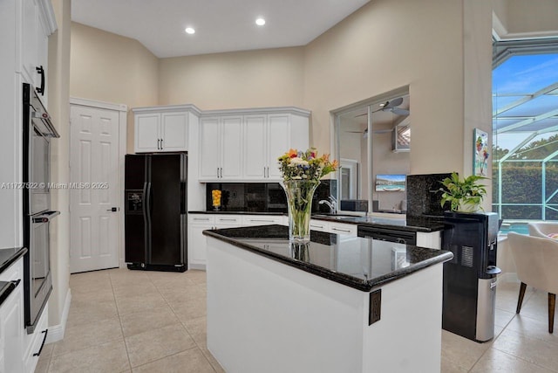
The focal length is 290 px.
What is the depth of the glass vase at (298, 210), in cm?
175.9
